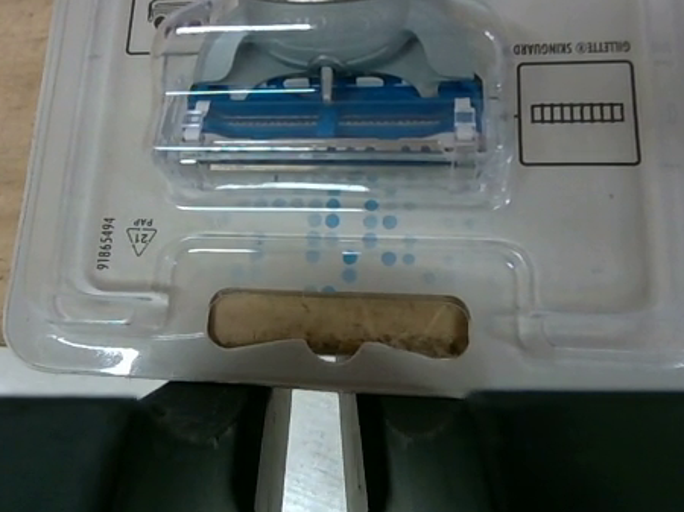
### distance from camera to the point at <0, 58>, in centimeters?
9.6cm

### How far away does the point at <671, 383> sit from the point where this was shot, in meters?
0.078m

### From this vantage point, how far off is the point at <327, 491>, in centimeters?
28.6cm

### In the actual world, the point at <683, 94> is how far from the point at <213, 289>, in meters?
0.071m

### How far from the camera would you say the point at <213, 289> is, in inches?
3.3in

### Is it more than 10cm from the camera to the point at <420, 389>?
No

